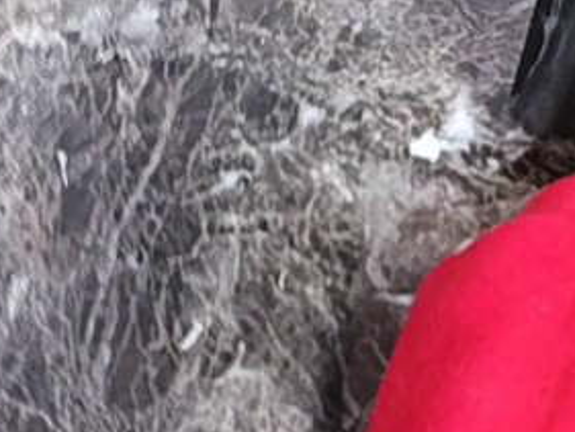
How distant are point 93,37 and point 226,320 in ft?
0.27

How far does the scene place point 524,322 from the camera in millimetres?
82

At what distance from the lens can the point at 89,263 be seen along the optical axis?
0.14 m

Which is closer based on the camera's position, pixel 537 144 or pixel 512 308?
pixel 512 308

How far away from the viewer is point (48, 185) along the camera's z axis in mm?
148

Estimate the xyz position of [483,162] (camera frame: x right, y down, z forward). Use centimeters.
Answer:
(3.8, -1.0, 13.1)

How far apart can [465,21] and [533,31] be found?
0.112ft

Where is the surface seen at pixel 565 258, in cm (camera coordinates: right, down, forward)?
(3.5, 0.5, 8.3)

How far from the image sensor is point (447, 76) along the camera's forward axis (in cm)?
14.1

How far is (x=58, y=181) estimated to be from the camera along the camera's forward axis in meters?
0.15

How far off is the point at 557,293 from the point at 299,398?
0.05 m

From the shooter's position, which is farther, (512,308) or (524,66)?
(524,66)

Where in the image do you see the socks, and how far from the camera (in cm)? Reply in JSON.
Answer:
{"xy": [498, 410], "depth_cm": 7.9}

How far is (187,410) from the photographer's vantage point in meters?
0.12

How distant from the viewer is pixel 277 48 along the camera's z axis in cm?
15.2

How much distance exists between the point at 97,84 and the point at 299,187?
0.187 feet

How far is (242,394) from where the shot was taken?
4.78 inches

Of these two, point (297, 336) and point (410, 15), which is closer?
point (297, 336)
